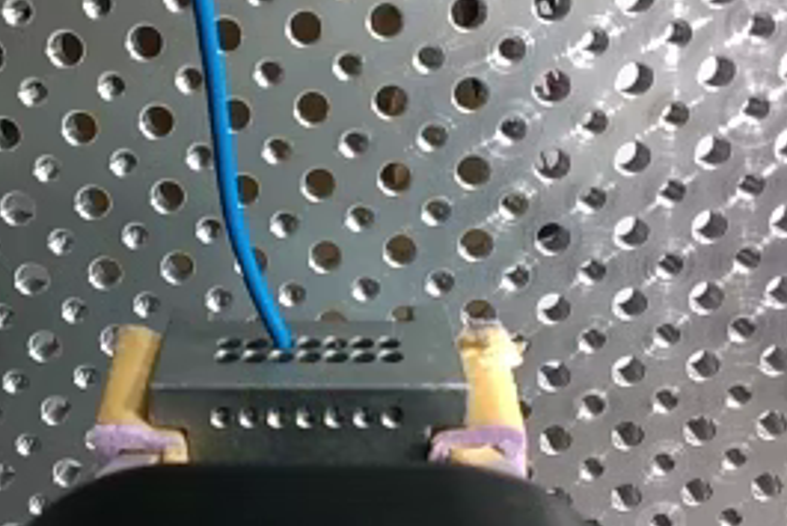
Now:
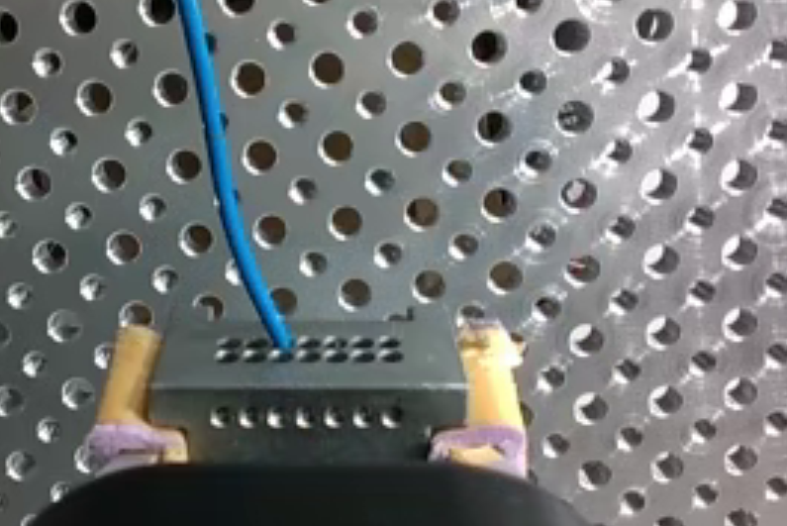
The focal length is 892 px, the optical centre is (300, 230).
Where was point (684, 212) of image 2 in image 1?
[657, 185]
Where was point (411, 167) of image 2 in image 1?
[386, 131]
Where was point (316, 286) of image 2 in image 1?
[287, 248]
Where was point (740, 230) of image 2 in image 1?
[711, 204]
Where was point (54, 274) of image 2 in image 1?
[22, 227]
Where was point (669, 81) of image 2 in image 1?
[649, 53]
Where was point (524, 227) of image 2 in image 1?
[497, 194]
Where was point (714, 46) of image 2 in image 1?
[695, 19]
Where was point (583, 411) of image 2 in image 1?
[548, 379]
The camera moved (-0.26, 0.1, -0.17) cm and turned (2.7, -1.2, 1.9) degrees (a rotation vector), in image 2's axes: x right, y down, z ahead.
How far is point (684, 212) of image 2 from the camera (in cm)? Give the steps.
Same point in image 1: (657, 185)
Lens distortion: small
Without the rotation = (657, 185) rotated by (-2.7, 1.2, -1.9) degrees = (677, 215)
Parallax in x = 677 - 684 = -7 px, too small to triangulate
Depth by eye ≈ 22.1 cm
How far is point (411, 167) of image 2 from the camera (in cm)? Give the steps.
Same point in image 1: (386, 131)
Lens distortion: small
Without the rotation = (386, 131) rotated by (-2.7, 1.2, -1.9) degrees = (402, 170)
Parallax in x = 402 - 411 = -9 px, too small to triangulate
Depth by eye ≈ 22.3 cm
